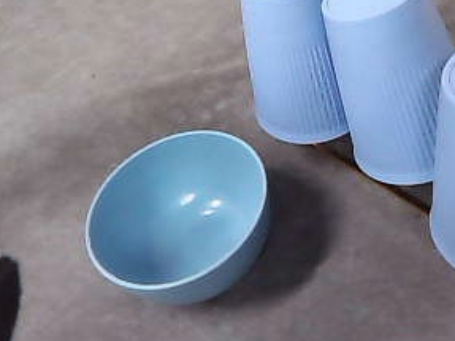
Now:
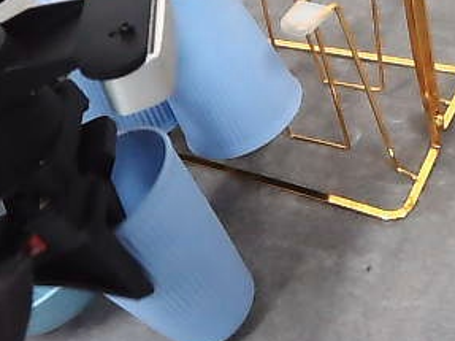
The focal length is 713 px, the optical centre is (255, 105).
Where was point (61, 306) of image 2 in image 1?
[203, 288]
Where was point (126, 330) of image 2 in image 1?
[257, 324]
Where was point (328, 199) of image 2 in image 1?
out of view
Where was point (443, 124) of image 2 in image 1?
out of view
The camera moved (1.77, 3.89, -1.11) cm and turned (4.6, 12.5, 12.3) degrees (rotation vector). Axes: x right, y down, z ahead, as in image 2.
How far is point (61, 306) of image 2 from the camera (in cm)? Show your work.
Same point in image 1: (203, 288)
Lens distortion: small
With the camera's turn undone = (203, 288) rotated by (-4.6, -12.5, -12.3) degrees = (89, 383)
Disparity in y = 383 - 306 = 77 px
Pixels from centre = 383 - 105 = 278 px
Depth = (focal length * move down - pixels from centre * move ahead) / disparity = (713 * 3.89 - 278 * (-1.11)) / 77 = (2773.57 - (-308.58)) / 77 = 3082.15 / 77 = 40.0 cm
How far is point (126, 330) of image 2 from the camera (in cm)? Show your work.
Same point in image 1: (257, 324)
Lens distortion: small
With the camera's turn undone = (257, 324) rotated by (-4.6, -12.5, -12.3) degrees = (154, 404)
Disparity in y = 404 - 330 = 74 px
Pixels from centre = 404 - 105 = 299 px
Depth = (focal length * move down - pixels from centre * move ahead) / disparity = (713 * 3.89 - 299 * (-1.11)) / 74 = (2773.57 - (-331.89)) / 74 = 3105.46 / 74 = 42.0 cm
